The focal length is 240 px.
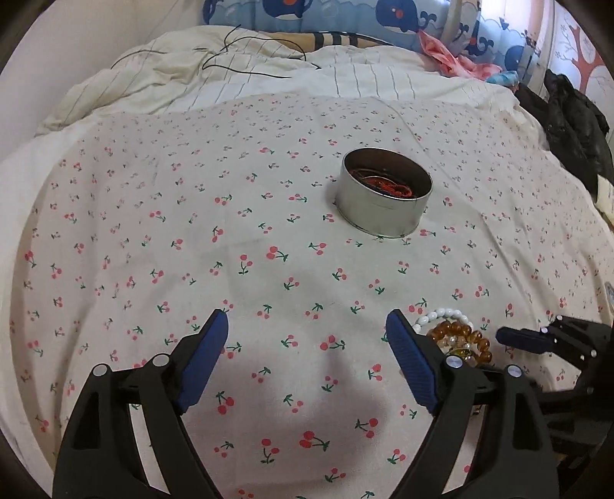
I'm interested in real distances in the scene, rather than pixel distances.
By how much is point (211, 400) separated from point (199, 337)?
85 millimetres

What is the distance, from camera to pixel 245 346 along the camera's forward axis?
16.3 centimetres

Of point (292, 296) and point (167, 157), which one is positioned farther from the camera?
point (167, 157)

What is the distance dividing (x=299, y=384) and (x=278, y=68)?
2.435ft

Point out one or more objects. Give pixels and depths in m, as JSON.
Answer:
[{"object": "tin", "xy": [383, 196], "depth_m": 0.191}]

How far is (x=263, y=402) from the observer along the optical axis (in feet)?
0.442

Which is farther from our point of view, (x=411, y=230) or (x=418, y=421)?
(x=411, y=230)

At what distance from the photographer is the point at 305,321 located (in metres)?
0.177

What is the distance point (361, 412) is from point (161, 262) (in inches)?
8.34

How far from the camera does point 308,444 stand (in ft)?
0.372

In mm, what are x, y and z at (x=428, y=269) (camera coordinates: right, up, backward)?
(115, -18, -198)

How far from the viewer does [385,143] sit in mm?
334

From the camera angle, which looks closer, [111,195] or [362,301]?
[362,301]

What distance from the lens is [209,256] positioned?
20.6 centimetres

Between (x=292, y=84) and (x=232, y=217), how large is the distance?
1.411ft

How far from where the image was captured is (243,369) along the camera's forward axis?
15.0 centimetres

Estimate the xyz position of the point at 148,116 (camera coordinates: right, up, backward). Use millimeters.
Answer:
(-350, 298, -379)

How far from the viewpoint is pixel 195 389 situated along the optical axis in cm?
6.9
